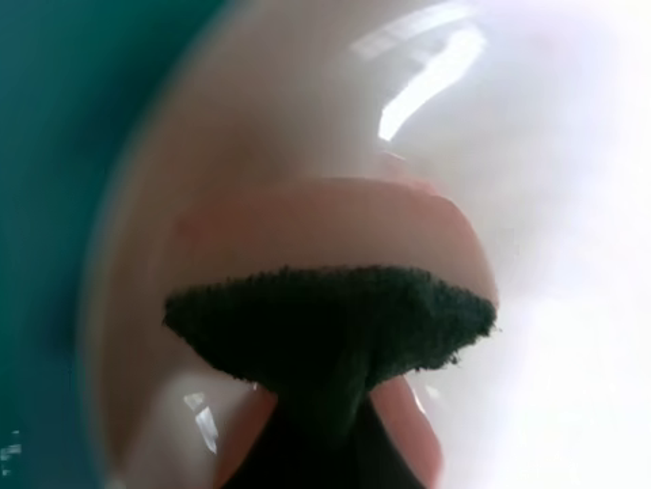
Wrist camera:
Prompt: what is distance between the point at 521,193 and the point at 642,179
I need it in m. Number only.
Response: 0.028

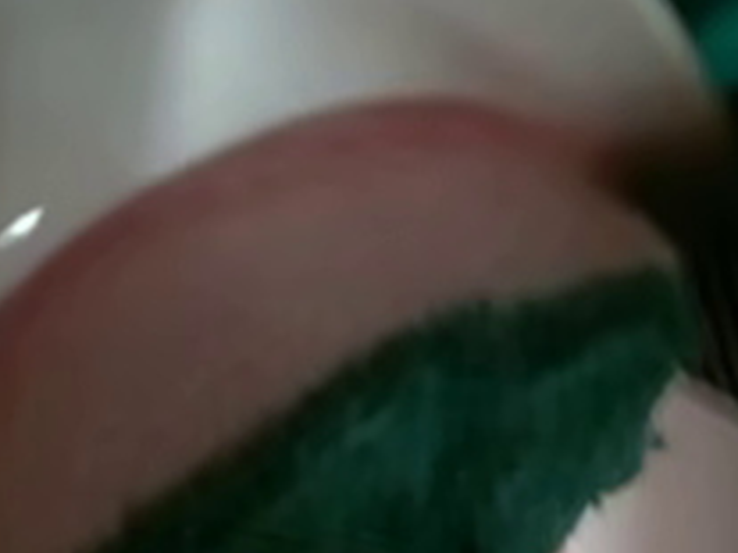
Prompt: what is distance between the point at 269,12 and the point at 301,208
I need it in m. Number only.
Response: 0.013

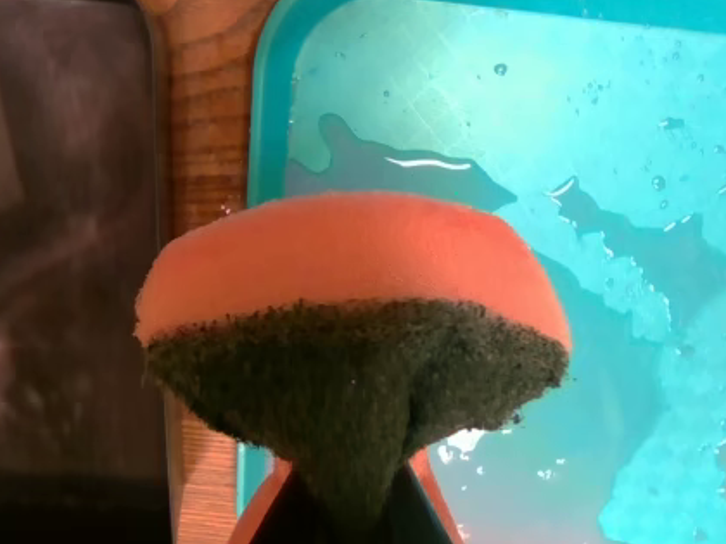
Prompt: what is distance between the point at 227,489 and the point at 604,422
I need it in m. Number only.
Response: 0.201

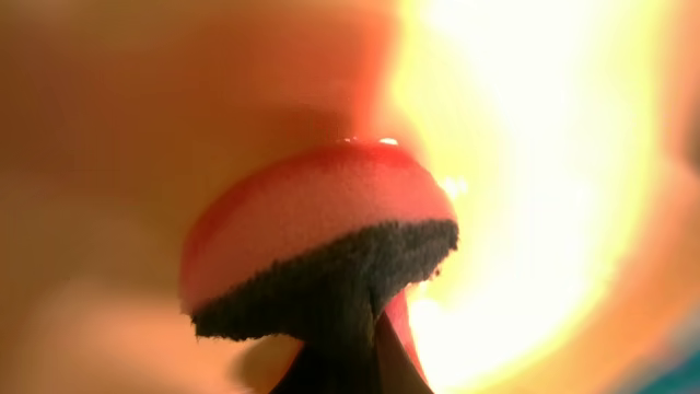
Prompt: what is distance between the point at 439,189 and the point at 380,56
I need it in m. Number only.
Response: 0.038

